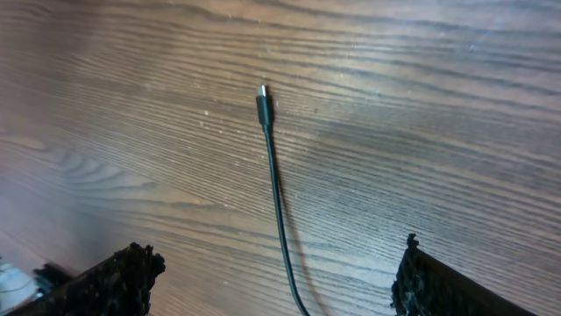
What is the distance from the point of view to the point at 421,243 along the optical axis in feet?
0.61

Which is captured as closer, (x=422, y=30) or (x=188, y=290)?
(x=422, y=30)

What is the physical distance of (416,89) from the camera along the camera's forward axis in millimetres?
163

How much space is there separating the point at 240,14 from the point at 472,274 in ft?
0.75

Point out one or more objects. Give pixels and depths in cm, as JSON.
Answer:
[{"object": "charger", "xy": [264, 105], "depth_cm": 20.1}]

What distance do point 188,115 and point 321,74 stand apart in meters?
0.12

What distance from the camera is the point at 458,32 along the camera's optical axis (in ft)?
0.49

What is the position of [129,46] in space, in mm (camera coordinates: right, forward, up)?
(-132, 250, 97)

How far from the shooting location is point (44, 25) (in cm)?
29.3

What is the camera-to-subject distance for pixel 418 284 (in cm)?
8.3

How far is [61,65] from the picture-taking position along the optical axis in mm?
298

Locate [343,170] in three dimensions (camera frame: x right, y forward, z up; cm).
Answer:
(4.4, 19.5, -1.0)

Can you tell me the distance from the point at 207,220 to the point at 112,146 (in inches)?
5.20

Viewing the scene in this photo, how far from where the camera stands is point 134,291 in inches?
3.26

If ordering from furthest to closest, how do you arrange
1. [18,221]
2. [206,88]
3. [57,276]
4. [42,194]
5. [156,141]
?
[18,221] → [57,276] → [42,194] → [156,141] → [206,88]

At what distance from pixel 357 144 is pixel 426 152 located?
41 millimetres

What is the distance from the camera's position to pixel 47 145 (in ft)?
1.15
